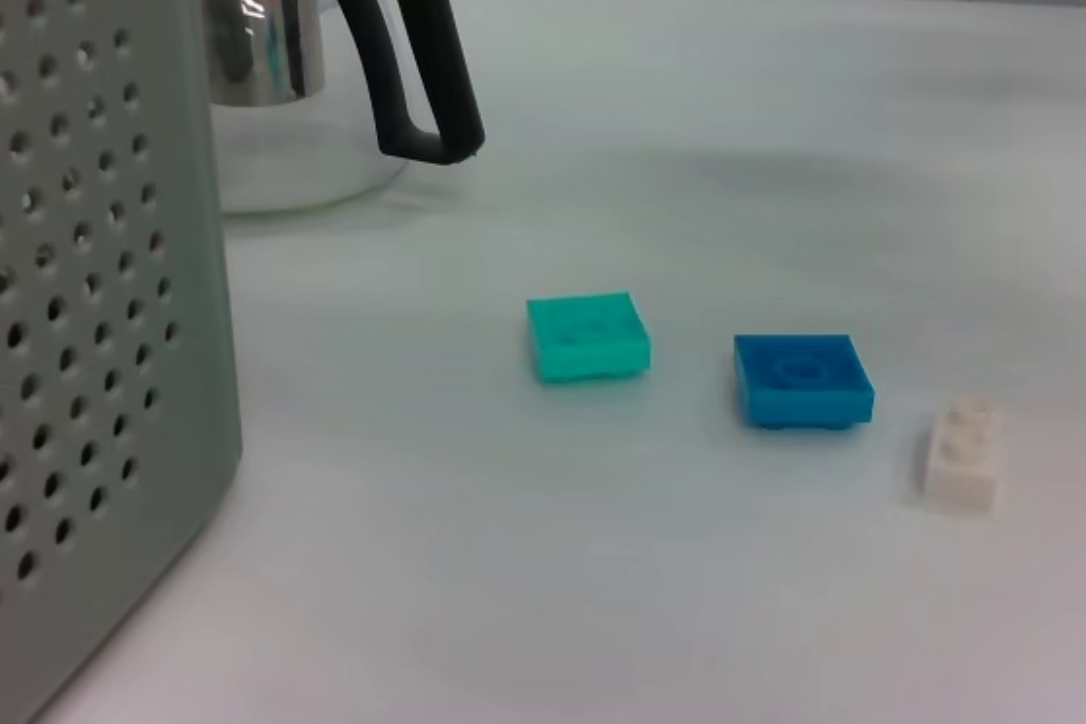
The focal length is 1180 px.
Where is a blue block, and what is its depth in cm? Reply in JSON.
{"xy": [800, 382], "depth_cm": 31.2}
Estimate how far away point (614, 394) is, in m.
0.333
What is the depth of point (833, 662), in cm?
23.8
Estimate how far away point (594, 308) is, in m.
0.351
